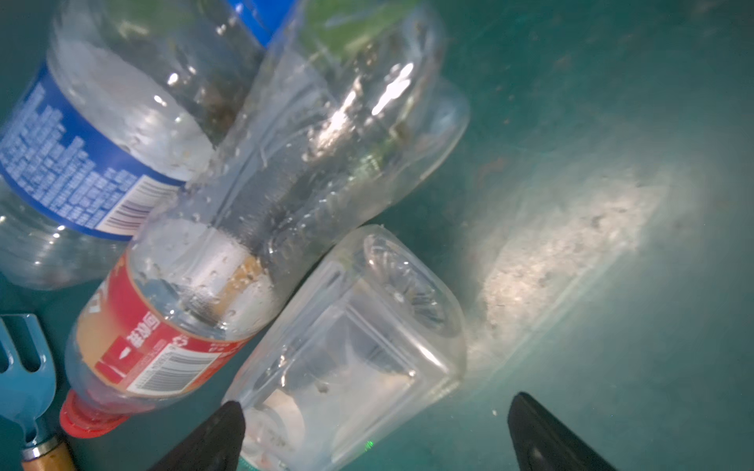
Operator: Splitting the image down the middle, would the right piece hold more or less of the red cap at column 85, row 422 than the left piece?
Robot: less
Operator: With y growing downward, would a filter keeping objects whose y is smaller than the y of the red cap at column 85, row 422 keep the bottle at column 119, row 123?
Robot: yes
Operator: Assuming they are the same real size, which would fill less of this camera's frame, the bottle at column 119, row 123 or the red cap at column 85, row 422?
Robot: the red cap
Operator: Seen from the wrist camera, if the arm fetches the red cap at column 85, row 422 and brings it back to the gripper's starting point, is the trip out a move to the left?
Robot: yes
